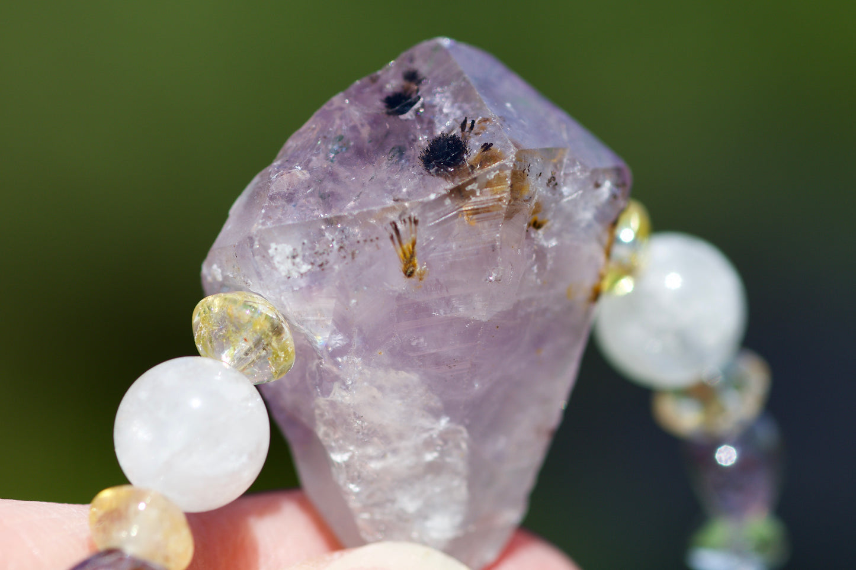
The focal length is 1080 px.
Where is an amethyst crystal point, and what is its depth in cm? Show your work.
Location: (425, 291)
Endpoints: (404, 539), (451, 43)
Apparent span = sqrt((451 - 404)^2 + (539 - 43)^2) = 498 px
Physical span ≈ 2.2 cm
Depth = focal length * physical span / apparent span = 1080 * 2.2 / 498 = 4.8 cm
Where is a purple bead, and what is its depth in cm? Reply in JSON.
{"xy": [739, 472], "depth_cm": 6.2}
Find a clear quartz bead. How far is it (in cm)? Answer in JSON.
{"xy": [673, 315], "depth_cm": 5.8}
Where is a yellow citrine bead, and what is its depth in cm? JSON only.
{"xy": [715, 401], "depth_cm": 6.2}
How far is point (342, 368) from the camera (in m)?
0.047
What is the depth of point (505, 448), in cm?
5.2
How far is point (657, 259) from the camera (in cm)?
5.8
